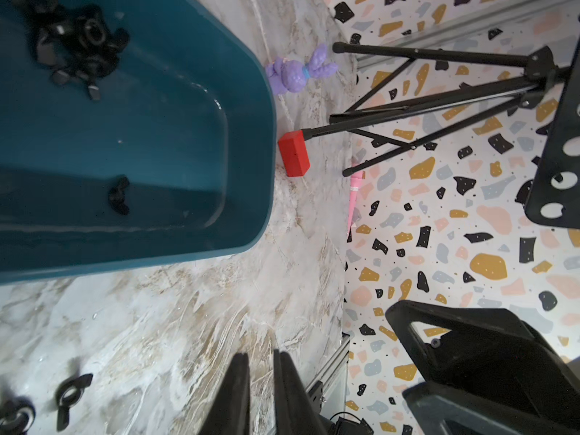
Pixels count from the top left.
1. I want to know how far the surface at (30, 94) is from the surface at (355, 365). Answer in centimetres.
~83.1cm
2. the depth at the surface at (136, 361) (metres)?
The surface at (136, 361) sits about 0.195m away.
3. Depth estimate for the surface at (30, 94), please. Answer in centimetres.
Looks like 13.1cm.
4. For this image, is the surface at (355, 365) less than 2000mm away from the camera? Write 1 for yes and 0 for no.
1
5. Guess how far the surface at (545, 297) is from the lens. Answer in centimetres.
Approximately 54.6cm.
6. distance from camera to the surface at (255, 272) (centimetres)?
I'd say 33.3cm.
